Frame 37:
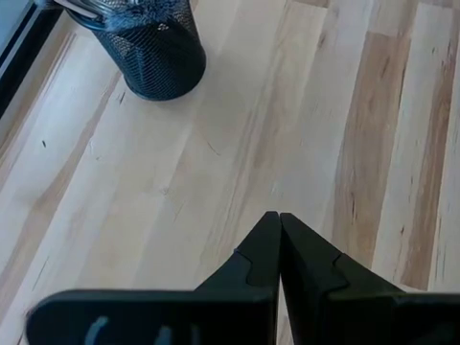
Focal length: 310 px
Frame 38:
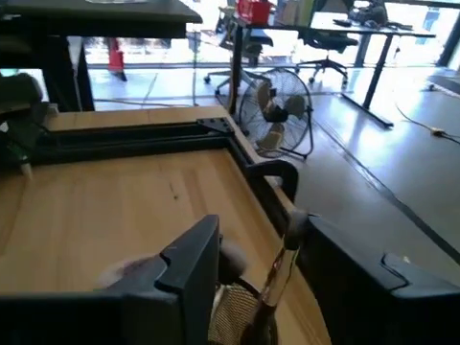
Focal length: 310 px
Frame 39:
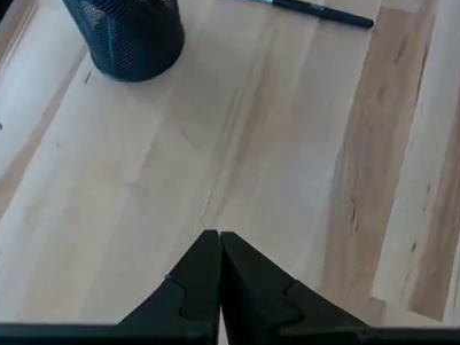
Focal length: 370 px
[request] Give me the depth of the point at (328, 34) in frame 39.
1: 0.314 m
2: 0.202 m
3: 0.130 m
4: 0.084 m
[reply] 1: 0.314 m
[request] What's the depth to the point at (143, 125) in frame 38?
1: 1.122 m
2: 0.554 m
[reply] 2: 0.554 m
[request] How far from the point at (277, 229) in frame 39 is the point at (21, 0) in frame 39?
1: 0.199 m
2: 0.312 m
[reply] 2: 0.312 m
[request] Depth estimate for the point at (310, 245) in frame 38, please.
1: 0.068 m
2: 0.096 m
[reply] 2: 0.096 m
